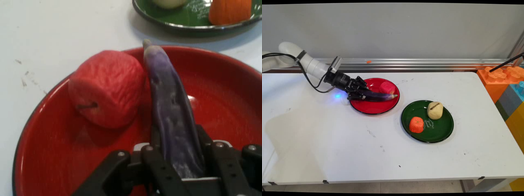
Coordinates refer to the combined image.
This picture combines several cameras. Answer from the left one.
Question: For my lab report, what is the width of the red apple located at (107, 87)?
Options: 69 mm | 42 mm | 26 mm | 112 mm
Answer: 69 mm

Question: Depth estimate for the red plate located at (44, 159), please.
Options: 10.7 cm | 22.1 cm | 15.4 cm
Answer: 22.1 cm

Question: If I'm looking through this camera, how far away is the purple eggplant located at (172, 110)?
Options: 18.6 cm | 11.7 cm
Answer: 18.6 cm

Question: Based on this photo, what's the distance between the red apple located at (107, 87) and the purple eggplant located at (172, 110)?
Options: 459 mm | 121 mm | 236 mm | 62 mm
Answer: 62 mm

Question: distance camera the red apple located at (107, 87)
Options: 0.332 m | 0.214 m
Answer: 0.214 m

